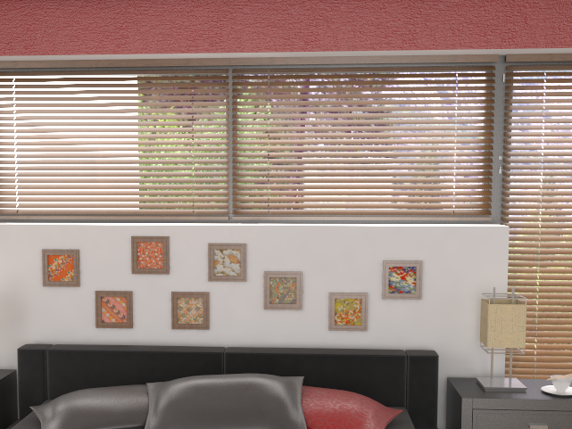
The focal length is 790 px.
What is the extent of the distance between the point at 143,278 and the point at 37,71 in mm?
1335

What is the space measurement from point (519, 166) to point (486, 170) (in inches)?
6.7

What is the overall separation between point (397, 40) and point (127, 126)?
155 centimetres

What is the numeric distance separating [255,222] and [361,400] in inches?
51.3

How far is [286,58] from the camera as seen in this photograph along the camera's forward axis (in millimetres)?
4345

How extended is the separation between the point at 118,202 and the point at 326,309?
1346mm

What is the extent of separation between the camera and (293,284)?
13.5 ft

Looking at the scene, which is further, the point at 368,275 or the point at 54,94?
the point at 54,94

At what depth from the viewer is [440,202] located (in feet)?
14.3

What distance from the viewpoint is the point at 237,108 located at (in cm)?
440

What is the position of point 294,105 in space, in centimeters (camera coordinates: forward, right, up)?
(444, 4, 60)

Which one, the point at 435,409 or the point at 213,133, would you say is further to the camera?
the point at 213,133

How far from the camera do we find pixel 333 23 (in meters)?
4.18

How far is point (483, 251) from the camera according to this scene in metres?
4.09

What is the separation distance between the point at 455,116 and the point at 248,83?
3.71 feet

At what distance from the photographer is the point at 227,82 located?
4398mm

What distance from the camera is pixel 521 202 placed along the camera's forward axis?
4.41m

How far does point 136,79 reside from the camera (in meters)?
4.39

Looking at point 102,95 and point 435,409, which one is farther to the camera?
point 102,95

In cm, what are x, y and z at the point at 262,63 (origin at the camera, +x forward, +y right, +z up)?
(435, -13, 82)

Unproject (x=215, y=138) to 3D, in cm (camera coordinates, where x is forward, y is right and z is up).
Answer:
(445, -40, 42)
